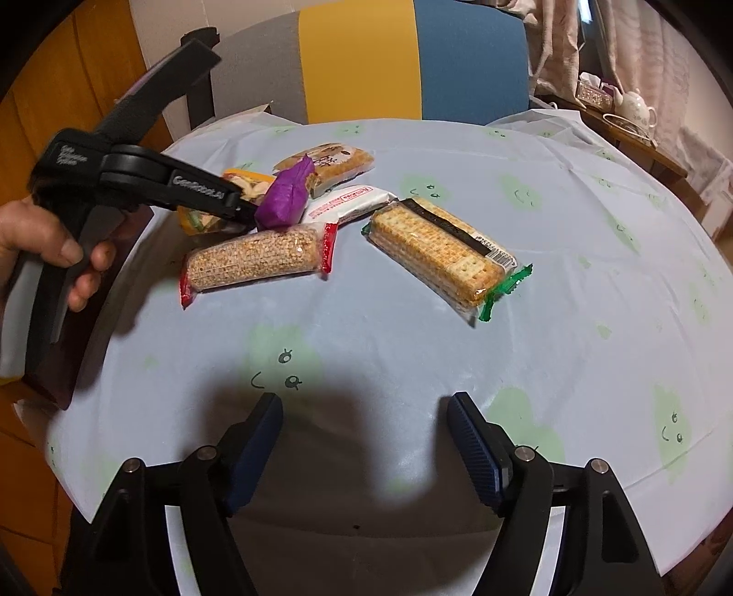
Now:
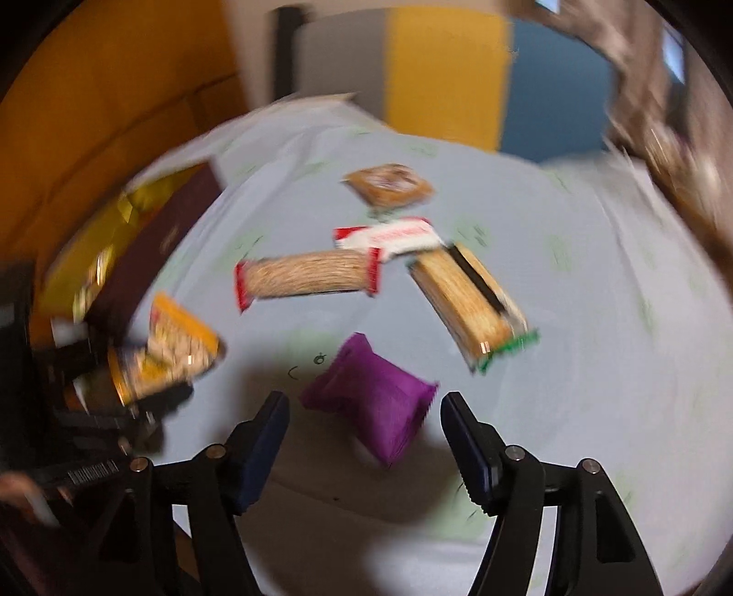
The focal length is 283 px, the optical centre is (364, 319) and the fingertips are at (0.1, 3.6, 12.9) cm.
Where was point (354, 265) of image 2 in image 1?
[300, 241]
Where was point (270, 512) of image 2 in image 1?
[280, 556]
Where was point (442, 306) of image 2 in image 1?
[415, 262]
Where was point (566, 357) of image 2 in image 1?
[565, 285]
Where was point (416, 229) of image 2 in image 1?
[360, 191]
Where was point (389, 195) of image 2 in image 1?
[324, 170]
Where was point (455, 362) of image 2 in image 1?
[448, 320]
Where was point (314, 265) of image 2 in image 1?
[256, 246]
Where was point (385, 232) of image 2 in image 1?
[327, 203]
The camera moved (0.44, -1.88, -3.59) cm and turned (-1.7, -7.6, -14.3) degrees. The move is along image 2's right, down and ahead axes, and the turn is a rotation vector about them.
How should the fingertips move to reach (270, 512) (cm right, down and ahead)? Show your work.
Same point in image 1: (280, 556)
Lens distortion: too large to triangulate
Depth by eye ≈ 12.5 cm
Right of the camera ≈ -5.3 cm
Down from the camera ≈ 10.8 cm
From the fingertips = (right, down, depth) − fingertips = (-5.3, 10.8, 12.5) − (0.1, 3.6, 12.9) = (-5.4, 7.2, -0.4) cm
Is that point where the fingertips would close? no
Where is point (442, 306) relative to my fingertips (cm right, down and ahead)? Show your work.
Same point in image 1: (415, 262)
Lens distortion: small
With the camera's turn undone = (415, 262) rotated by (1.7, 7.6, 14.3) degrees = (469, 271)
Parallax in y = 271 − 306 = -35 px
Pixels from centre = 271 − 319 = -48 px
Depth = (focal length × move down − pixels from centre × move ahead) ÷ parallax = (283 × (-1.88) − (-48) × (-3.59)) ÷ (-35) = (-532.04 − 172.32) ÷ (-35) = -704.36 ÷ (-35) = 20.1 cm
Right of the camera ≈ 5.7 cm
Down from the camera ≈ -1.0 cm
From the fingertips = (right, down, depth) − fingertips = (5.7, -1.0, 20.1) − (0.1, 3.6, 12.9) = (5.6, -4.6, 7.2) cm
Is that point where the fingertips would close? no
